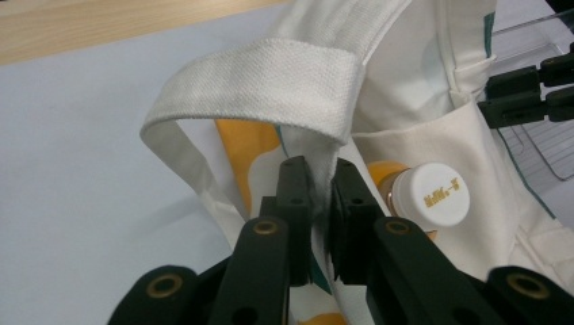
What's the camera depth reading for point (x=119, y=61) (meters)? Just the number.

0.300

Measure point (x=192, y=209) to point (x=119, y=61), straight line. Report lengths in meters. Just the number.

0.173

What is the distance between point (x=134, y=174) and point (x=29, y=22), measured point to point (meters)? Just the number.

0.198

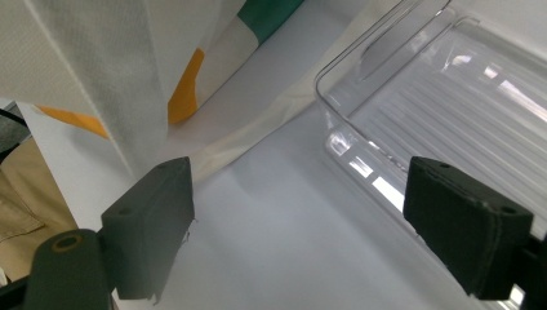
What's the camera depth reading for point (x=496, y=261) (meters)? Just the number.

0.064

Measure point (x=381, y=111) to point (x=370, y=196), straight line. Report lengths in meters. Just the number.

0.063

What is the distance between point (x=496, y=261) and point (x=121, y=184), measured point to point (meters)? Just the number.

0.242

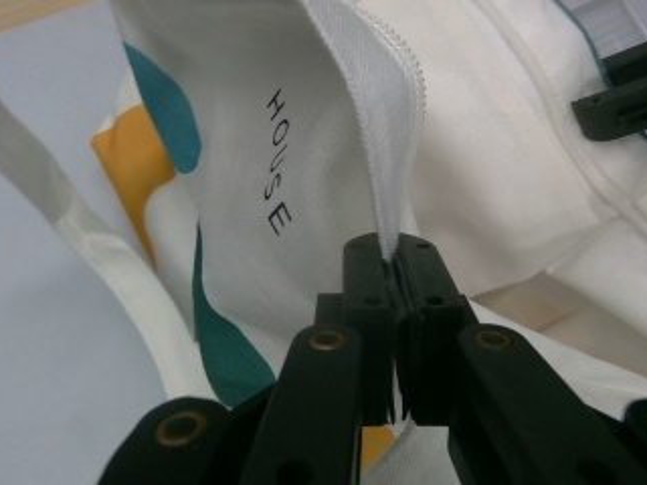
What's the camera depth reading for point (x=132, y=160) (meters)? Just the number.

0.293

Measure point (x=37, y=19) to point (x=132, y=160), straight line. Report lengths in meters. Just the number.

0.155

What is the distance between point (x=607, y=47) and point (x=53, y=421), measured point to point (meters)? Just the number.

0.570

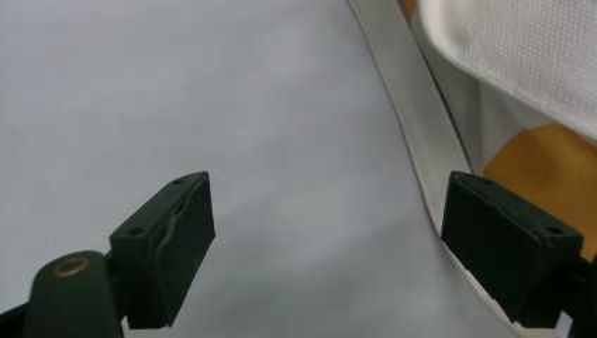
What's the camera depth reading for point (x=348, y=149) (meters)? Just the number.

0.157

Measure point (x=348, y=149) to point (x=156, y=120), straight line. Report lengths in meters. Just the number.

0.094

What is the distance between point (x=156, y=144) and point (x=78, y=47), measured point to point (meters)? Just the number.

0.061

